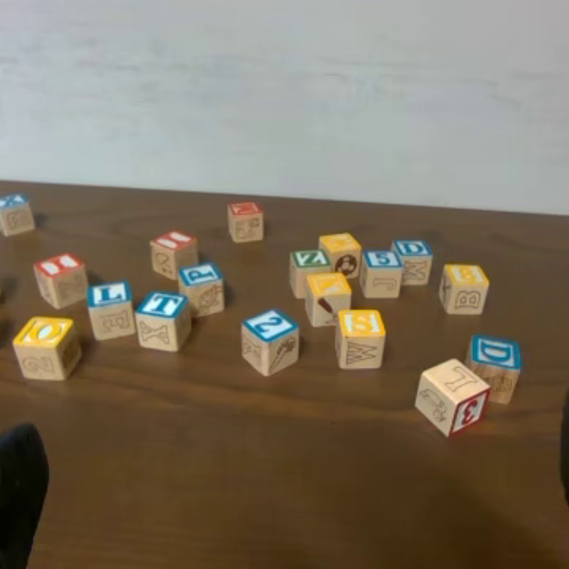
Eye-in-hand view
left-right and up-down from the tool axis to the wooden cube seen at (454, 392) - right: 4 in, down: 4 in
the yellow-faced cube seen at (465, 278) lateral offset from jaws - right: 5 in
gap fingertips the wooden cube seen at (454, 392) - 9 in
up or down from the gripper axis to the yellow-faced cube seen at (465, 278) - down
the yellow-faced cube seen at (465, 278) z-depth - 16 in
